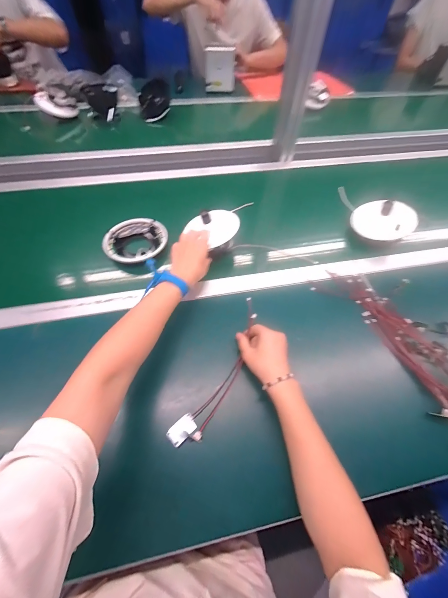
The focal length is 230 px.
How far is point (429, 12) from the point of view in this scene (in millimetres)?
1216

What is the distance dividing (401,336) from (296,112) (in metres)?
0.640

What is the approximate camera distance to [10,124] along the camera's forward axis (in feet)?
3.861

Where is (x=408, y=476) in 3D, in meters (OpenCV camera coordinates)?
(0.289, 0.279, 0.367)

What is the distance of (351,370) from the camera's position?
463mm

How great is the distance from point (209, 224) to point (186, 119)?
3.447 feet

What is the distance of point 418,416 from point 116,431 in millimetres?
482

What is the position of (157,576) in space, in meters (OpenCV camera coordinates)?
(-0.093, 0.389, 0.328)

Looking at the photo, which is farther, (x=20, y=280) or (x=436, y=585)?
(x=20, y=280)

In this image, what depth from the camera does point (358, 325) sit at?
18.01 inches

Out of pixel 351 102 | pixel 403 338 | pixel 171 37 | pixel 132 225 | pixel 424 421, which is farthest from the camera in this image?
pixel 171 37

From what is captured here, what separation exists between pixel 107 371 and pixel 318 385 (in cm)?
40.9

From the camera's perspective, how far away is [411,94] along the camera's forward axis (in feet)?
4.443

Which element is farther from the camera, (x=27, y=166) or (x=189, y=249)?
(x=27, y=166)

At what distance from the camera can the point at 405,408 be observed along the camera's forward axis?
39.4 centimetres

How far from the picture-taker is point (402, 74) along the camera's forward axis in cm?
141.2

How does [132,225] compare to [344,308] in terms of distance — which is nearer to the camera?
[344,308]

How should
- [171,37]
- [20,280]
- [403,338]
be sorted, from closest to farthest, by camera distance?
[403,338]
[20,280]
[171,37]

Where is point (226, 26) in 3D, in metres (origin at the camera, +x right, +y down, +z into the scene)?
(0.010, -1.311, 1.126)

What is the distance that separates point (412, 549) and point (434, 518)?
0.123 meters

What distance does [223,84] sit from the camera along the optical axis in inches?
41.12

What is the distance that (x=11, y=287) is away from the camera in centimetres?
108.9

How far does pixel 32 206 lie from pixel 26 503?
3.188ft
